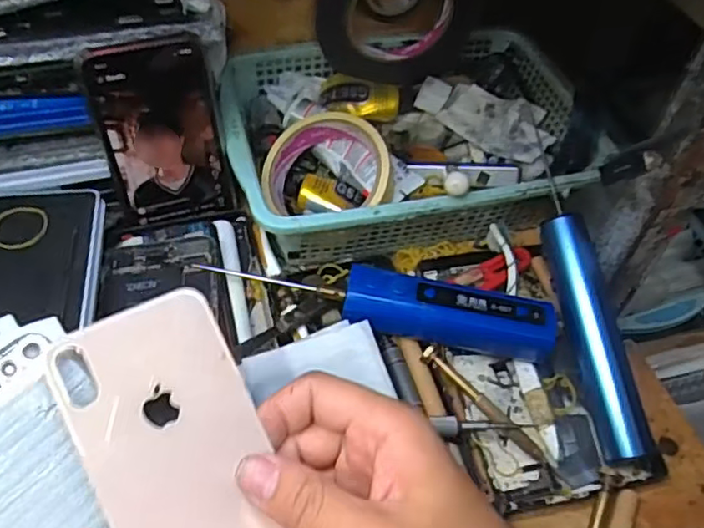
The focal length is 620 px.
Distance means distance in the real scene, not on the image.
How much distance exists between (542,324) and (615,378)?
5.2 centimetres

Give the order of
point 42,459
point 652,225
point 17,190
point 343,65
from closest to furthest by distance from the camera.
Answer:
point 42,459, point 652,225, point 17,190, point 343,65

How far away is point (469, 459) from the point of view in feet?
1.180

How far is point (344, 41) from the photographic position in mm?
480

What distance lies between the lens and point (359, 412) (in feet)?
0.843

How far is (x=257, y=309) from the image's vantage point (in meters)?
0.407

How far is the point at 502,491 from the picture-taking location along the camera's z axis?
358 mm

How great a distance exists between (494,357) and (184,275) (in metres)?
0.211

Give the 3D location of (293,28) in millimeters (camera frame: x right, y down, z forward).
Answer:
(-47, -187, 491)

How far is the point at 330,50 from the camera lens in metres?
0.486

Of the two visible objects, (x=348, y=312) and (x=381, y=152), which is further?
(x=381, y=152)

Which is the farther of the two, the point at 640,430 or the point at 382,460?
the point at 640,430

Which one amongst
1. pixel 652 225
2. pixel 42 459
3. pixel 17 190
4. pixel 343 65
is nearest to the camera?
pixel 42 459

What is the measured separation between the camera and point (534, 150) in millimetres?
480

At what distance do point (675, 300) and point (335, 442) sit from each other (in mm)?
421

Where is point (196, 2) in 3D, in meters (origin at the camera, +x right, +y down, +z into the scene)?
(-0.097, -0.163, 0.386)

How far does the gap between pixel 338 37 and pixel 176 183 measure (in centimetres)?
17.2

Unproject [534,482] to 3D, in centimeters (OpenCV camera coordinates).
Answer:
(10.7, 12.8, 36.1)

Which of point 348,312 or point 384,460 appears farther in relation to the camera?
point 348,312

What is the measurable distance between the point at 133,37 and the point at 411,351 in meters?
0.256

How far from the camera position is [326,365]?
1.161 feet

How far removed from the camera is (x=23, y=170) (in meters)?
0.411

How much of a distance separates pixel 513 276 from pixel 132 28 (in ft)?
0.957
